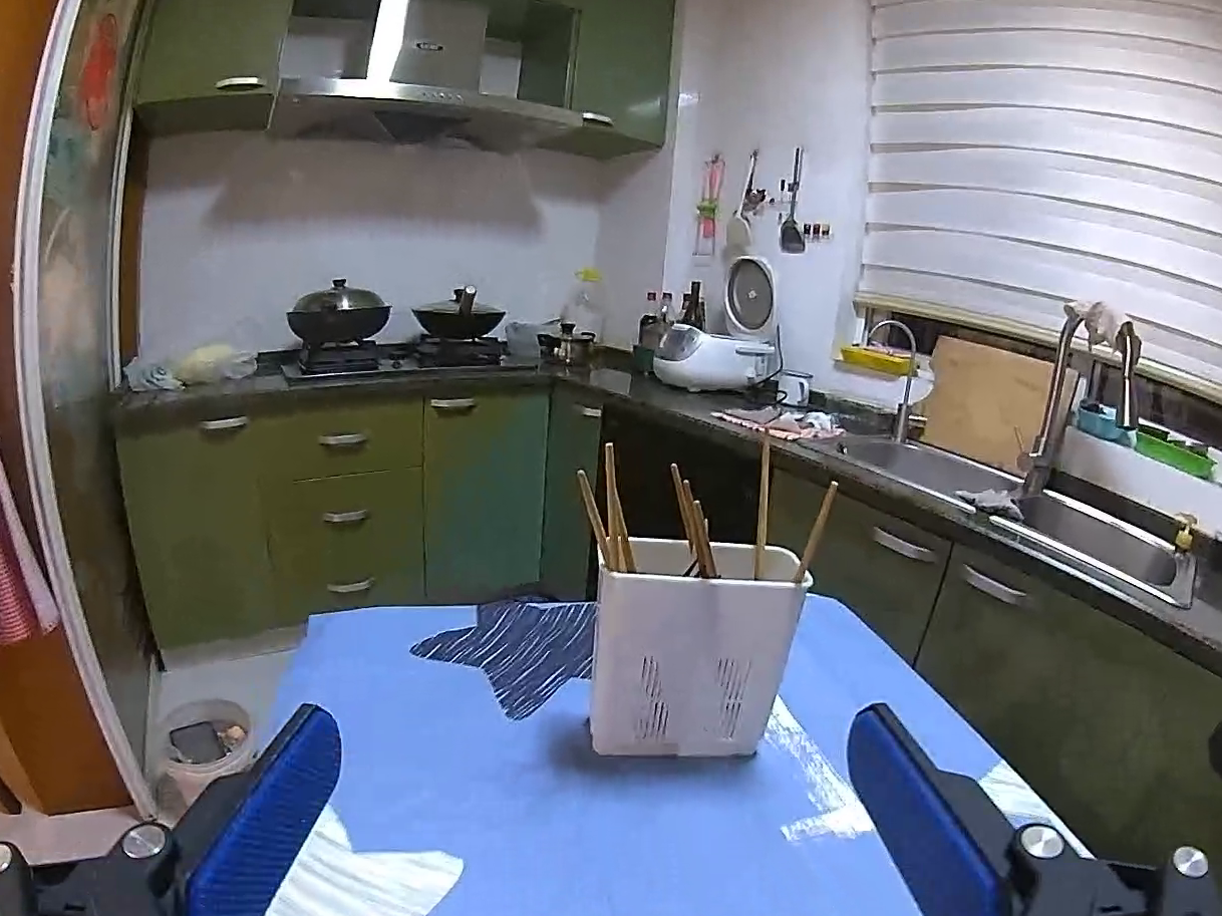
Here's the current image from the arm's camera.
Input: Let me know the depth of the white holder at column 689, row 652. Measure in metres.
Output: 0.410 metres.
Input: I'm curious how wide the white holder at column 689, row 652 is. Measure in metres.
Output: 0.135 metres.
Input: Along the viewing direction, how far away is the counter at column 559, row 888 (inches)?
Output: 13.1 inches.
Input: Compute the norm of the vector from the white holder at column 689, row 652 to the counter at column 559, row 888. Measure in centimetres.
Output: 17.8 centimetres.
